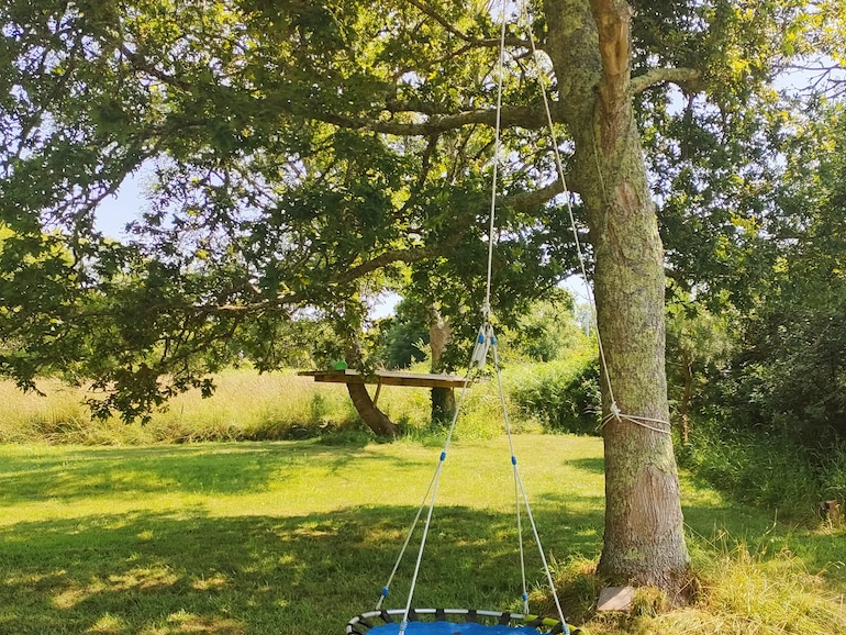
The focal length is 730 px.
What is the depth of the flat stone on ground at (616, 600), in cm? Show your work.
Endpoints: (598, 599), (634, 598)
Physical span: about 19.5 cm
Span in the image = sqrt((634 - 598)^2 + (599 - 598)^2) = 36 px
Depth = focal length * physical span / span in the image = 730 * 19.5 / 36 = 395.4 cm
